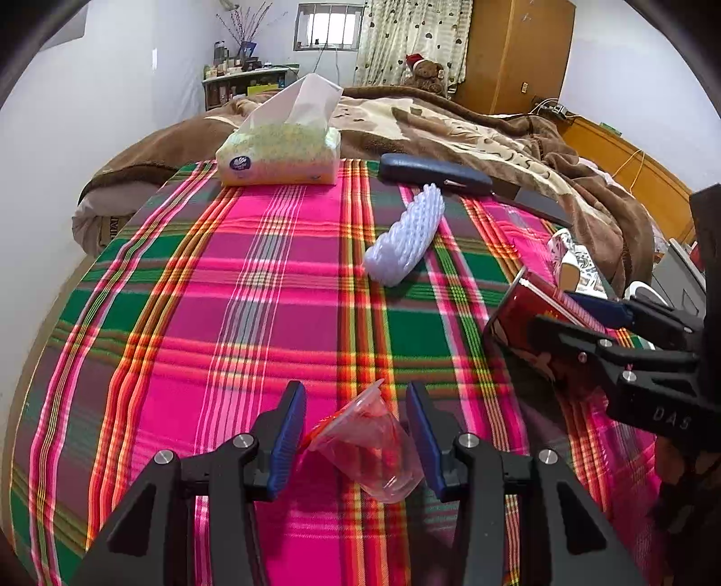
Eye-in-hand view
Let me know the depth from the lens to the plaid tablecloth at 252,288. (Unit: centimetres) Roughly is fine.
approx. 18cm
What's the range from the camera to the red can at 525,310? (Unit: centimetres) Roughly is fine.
approx. 14cm
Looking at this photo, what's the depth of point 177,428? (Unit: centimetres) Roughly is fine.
approx. 11cm
